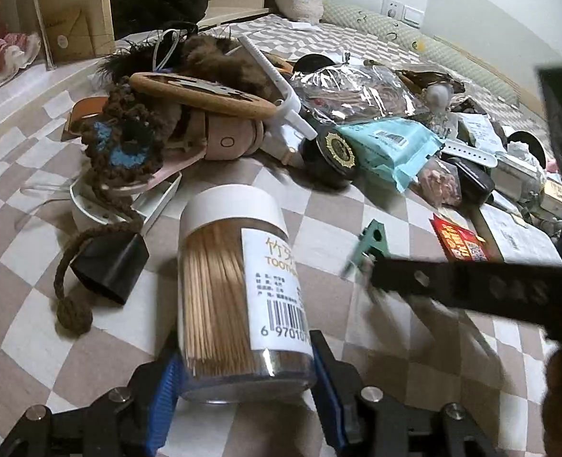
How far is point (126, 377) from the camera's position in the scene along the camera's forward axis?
9.8 centimetres

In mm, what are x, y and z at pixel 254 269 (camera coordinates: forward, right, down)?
(94, -8, 13)

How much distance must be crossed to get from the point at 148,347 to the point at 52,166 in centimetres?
16.5

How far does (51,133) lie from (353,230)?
10.73 inches

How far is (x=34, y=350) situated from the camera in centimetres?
9.1

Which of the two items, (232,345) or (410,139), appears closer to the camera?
(232,345)

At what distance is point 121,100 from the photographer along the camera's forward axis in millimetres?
131

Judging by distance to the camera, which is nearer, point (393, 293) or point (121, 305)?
point (121, 305)

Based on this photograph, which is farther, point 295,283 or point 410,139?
point 410,139

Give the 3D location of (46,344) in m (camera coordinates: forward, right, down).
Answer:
(0.095, -0.106, 0.051)

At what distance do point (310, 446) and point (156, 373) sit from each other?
7.1 cm

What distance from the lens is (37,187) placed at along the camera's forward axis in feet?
0.507

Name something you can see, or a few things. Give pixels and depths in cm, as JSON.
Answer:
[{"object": "checked bed", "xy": [7, 242], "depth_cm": 12.2}, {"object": "toothpick jar", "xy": [241, 290], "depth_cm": 8.8}]

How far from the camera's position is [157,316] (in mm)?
120

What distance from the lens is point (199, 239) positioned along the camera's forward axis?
0.337 ft

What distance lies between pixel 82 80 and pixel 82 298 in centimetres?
29.0

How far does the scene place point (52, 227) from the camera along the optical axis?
13.7 cm

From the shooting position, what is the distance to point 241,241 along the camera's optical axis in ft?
0.328
